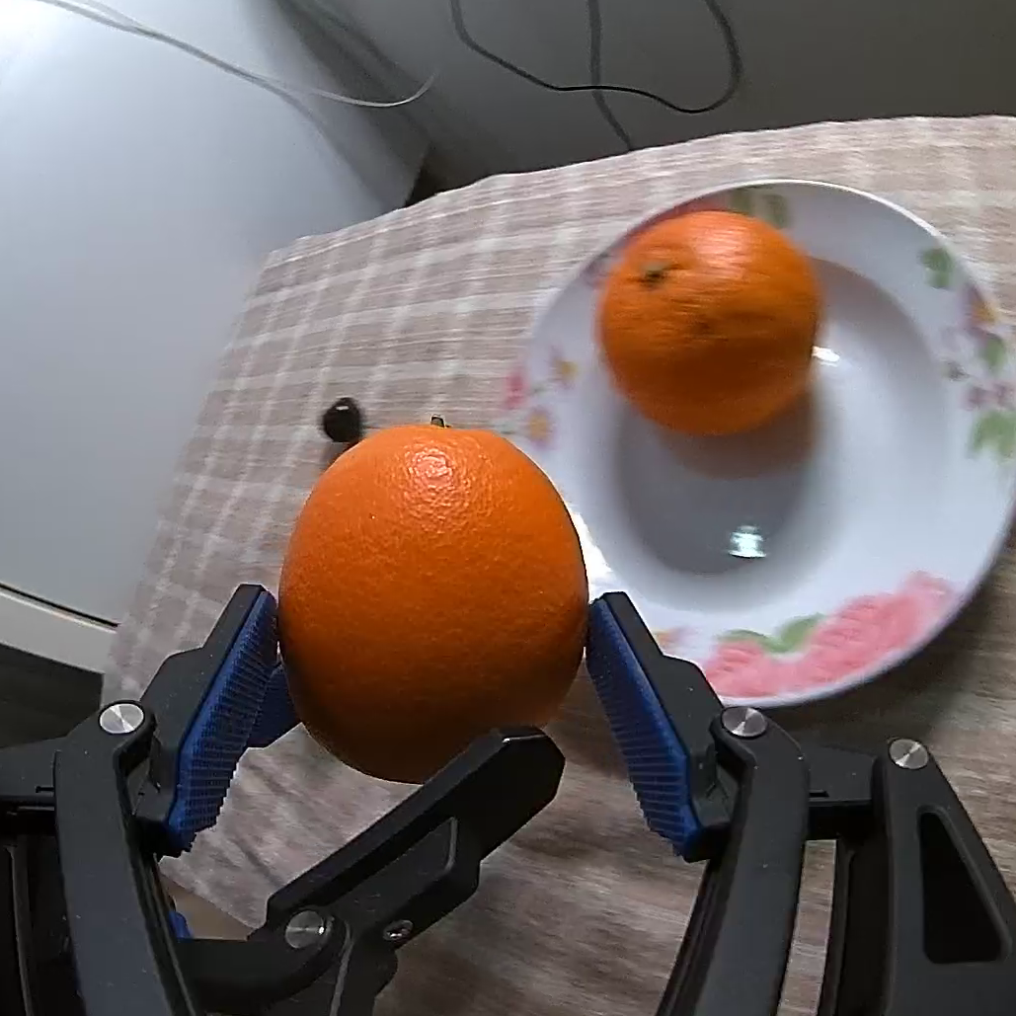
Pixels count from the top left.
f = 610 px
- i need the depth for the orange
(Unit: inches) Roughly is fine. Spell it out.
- Four inches.
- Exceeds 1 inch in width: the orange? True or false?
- True.
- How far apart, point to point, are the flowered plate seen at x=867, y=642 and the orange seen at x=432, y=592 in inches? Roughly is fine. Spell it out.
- Four inches.
